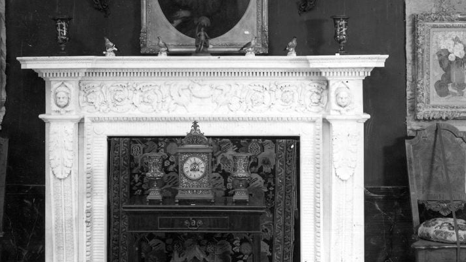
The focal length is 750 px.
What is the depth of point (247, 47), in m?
5.47
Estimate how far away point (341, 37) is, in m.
5.28
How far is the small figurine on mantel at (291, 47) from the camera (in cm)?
538.3
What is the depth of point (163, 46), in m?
5.43
